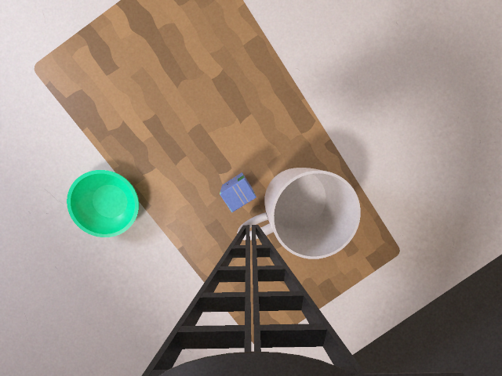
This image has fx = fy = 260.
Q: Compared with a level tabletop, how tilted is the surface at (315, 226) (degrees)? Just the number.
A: 84
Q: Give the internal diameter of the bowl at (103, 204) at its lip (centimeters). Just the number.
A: 7.4
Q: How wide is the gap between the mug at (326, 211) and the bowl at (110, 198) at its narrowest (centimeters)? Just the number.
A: 12.4
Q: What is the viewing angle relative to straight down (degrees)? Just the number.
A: 9
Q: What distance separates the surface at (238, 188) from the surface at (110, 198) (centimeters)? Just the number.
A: 17.7
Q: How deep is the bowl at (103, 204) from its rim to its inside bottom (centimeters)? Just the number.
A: 1.8
